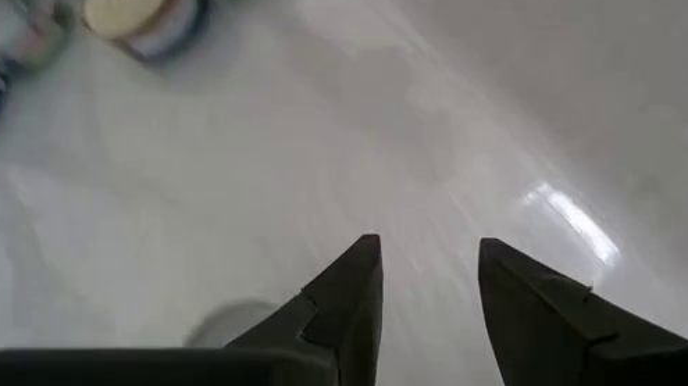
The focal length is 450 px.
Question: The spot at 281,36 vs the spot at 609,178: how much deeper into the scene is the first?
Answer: The spot at 281,36 is 11.4 cm farther back.

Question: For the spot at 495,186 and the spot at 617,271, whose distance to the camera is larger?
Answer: The spot at 495,186 is the farther one.

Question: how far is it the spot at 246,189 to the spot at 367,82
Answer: Around 10.6 cm, point to point.

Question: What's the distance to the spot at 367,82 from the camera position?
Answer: It's 29.3 cm away.

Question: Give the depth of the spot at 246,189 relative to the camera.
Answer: 30.4 cm or so.

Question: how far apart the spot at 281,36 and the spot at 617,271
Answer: About 26.7 cm apart.

